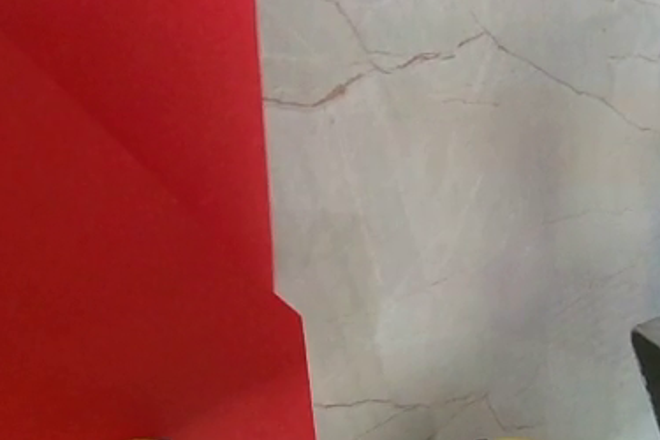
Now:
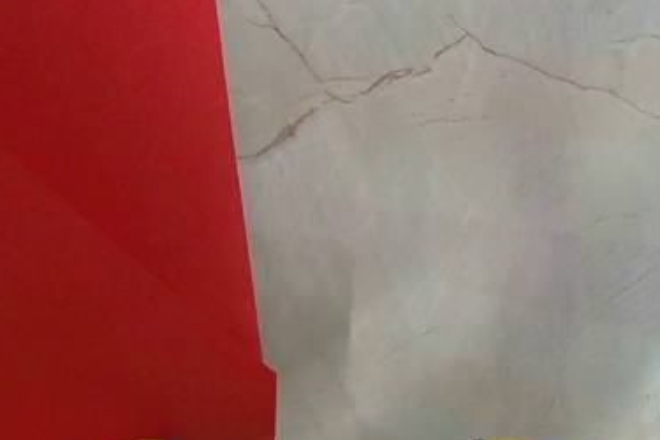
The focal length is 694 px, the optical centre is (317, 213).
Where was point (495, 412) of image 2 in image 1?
[488, 367]
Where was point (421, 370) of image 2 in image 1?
[429, 315]
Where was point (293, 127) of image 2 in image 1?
[343, 87]
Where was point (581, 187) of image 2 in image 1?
[572, 179]
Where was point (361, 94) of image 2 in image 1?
[398, 68]
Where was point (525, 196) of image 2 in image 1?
[524, 178]
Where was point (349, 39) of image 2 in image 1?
[392, 21]
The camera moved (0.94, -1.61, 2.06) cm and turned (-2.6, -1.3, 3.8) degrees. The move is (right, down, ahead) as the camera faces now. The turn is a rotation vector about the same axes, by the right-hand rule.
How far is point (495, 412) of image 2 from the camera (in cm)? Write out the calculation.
Same point in image 1: (488, 367)
Lens distortion: small
With the camera's turn undone = (488, 367) rotated by (2.6, 1.3, -3.8) degrees = (512, 323)
Disparity in y = 323 - 412 = -89 px
Pixels from centre = 323 - 213 = 110 px
Depth = (focal length · move down - pixels from centre · move ahead) / disparity = (694 · (-1.61) - 110 · 2.06) / (-89) = (-1117.34 - 226.6) / (-89) = -1343.94 / (-89) = 15.1 cm
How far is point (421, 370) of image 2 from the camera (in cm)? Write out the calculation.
Same point in image 1: (429, 315)
Lens distortion: small
With the camera's turn undone = (429, 315) rotated by (2.6, 1.3, -3.8) degrees = (450, 275)
Disparity in y = 275 - 370 = -95 px
Pixels from centre = 275 - 213 = 62 px
Depth = (focal length · move down - pixels from centre · move ahead) / disparity = (694 · (-1.61) - 62 · 2.06) / (-95) = (-1117.34 - 127.72) / (-95) = -1245.06 / (-95) = 13.1 cm
